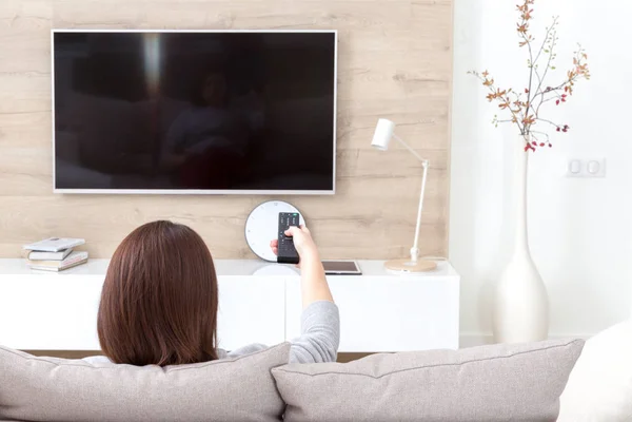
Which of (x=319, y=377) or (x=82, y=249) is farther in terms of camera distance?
(x=82, y=249)

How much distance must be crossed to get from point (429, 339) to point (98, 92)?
1939mm

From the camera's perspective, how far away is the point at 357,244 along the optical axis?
3.76 metres

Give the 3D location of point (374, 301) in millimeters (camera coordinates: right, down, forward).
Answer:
(262, 403, 3400)

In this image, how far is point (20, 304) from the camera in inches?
134

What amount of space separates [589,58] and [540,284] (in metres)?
1.15

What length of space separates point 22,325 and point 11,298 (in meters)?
0.13

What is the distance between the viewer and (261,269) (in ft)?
11.5

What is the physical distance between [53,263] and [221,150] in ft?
3.06

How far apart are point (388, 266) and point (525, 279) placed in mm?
638

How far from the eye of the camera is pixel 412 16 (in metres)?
3.64

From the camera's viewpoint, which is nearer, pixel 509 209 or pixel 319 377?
pixel 319 377

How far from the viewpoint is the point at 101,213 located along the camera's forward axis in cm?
376

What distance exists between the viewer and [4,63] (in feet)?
12.0

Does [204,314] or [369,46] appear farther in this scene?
[369,46]

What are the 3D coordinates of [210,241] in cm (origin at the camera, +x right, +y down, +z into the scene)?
(-52, 15, 377)

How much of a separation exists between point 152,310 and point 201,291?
9 centimetres

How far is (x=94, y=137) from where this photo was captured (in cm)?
366

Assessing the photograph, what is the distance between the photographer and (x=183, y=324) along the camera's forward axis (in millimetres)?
1344

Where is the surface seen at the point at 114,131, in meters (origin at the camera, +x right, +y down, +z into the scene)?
(-0.97, -0.38, 3.66)

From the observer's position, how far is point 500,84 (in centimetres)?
376
